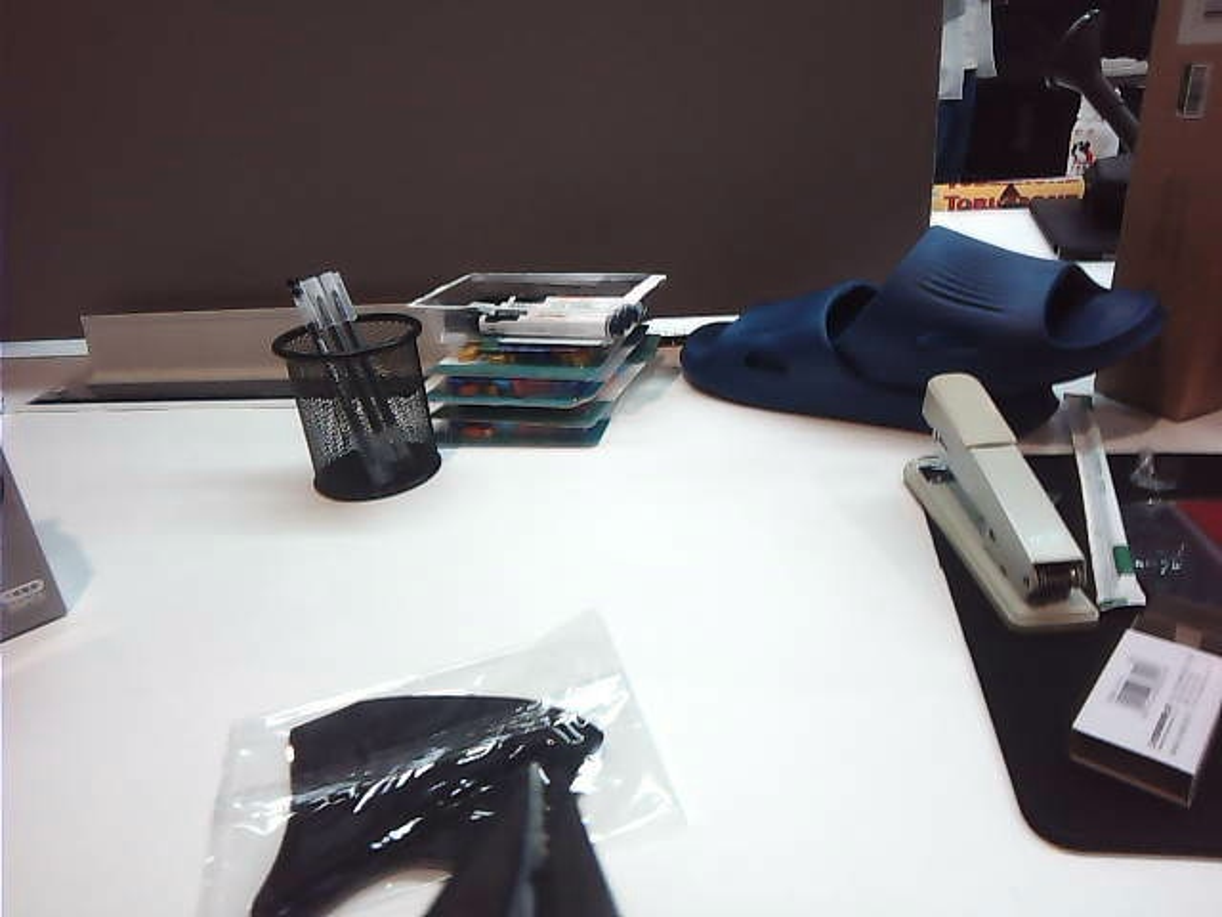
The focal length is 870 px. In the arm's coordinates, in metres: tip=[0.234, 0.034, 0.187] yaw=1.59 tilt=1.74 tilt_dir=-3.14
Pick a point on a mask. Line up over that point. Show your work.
Mask: pixel (384, 755)
Where the gripper would land: below the picture
Offset right in the picture ≈ -0.103 m
Offset up in the picture ≈ 0.197 m
Picture right, in the arm's axes = (cos(yaw), sin(yaw)) = (cos(1.59), sin(1.59)) = (-0.019, 1.000)
Picture up, in the arm's axes = (-sin(yaw), cos(yaw)) = (-1.000, -0.019)
Move = offset right × picture right + offset up × picture up = -0.103 × (-0.019, 1.000) + 0.197 × (-1.000, -0.019) = (-0.195, -0.107) m
Goal = tip + move = (0.234, 0.034) + (-0.195, -0.107) = (0.039, -0.073) m
Length of the move = √((-0.195)² + (-0.107)²) = 0.222 m
Already lined up (within 0.02 m)? 0.222 ≥ 0.02, so no
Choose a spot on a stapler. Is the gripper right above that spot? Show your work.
Stapler: pixel (1003, 505)
Where the gripper would land: below the picture
Offset right in the picture ≈ 0.163 m
Offset up in the picture ≈ 0.282 m
Picture right, in the arm's axes = (cos(yaw), sin(yaw)) = (cos(1.59), sin(1.59)) = (-0.019, 1.000)
Picture up, in the arm's axes = (-sin(yaw), cos(yaw)) = (-1.000, -0.019)
Move = offset right × picture right + offset up × picture up = 0.163 × (-0.019, 1.000) + 0.282 × (-1.000, -0.019) = (-0.285, 0.158) m
Goal = tip + move = (0.234, 0.034) + (-0.285, 0.158) = (-0.051, 0.192) m
Length of the move = √((-0.285)² + 0.158²) = 0.326 m
Lined up (within 0.02 m)? 0.326 ≥ 0.02, so no
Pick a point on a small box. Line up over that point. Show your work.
Small box: pixel (1150, 709)
Where the gripper would land: below the picture
Offset right in the picture ≈ 0.177 m
Offset up in the picture ≈ 0.180 m
Picture right, in the arm's axes = (cos(yaw), sin(yaw)) = (cos(1.59), sin(1.59)) = (-0.019, 1.000)
Picture up, in the arm's axes = (-sin(yaw), cos(yaw)) = (-1.000, -0.019)
Move = offset right × picture right + offset up × picture up = 0.177 × (-0.019, 1.000) + 0.180 × (-1.000, -0.019) = (-0.183, 0.174) m
Goal = tip + move = (0.234, 0.034) + (-0.183, 0.174) = (0.051, 0.208) m
Length of the move = √((-0.183)² + 0.174²) = 0.253 m
Already lined up (within 0.02 m)? 0.253 ≥ 0.02, so no
